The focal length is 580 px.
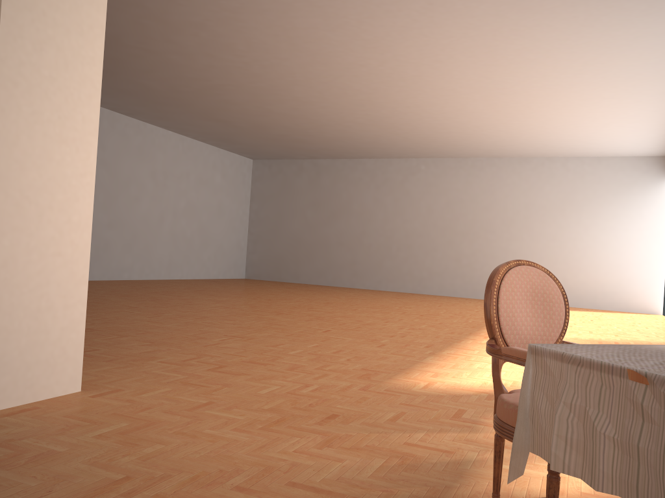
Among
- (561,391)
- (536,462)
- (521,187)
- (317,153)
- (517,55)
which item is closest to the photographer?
(561,391)

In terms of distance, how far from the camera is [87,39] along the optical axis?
331cm

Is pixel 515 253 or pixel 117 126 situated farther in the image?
pixel 515 253

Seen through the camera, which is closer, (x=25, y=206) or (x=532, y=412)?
(x=532, y=412)

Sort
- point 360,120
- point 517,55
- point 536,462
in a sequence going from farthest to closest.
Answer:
point 360,120 → point 517,55 → point 536,462

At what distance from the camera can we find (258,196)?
62.9ft

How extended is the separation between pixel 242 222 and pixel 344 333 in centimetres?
1268

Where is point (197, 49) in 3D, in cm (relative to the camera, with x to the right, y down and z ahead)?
(-212, -323, 900)

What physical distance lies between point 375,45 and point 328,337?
4.45 m

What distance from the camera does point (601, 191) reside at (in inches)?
592

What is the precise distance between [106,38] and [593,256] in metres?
12.5

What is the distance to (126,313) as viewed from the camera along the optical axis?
24.3ft

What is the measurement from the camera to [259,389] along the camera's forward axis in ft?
12.3

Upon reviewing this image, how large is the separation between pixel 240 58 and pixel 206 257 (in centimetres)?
892

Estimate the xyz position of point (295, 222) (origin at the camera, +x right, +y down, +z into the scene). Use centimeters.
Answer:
(-118, -110, 1859)

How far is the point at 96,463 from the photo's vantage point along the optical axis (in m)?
2.31

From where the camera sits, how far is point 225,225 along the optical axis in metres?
18.1

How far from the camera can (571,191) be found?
15329mm

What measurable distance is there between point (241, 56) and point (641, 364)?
8.80 meters

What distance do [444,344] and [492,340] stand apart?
4.37 meters

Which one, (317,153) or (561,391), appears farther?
(317,153)

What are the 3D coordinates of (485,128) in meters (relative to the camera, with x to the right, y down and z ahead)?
(3.40, -2.85, 12.81)

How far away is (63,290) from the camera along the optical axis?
10.7ft
